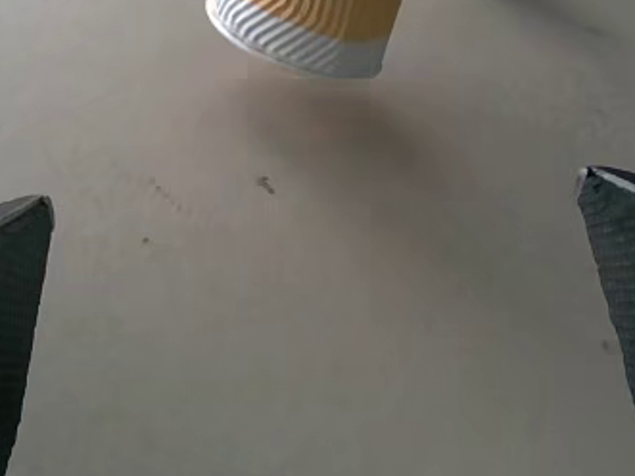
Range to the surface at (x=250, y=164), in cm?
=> It's roughly 26.1 centimetres from the lens.
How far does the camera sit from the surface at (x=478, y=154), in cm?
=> Around 31.3 centimetres.
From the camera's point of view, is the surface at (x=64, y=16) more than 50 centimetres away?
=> nope
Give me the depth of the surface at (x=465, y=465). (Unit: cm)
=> 20.3 centimetres, roughly.
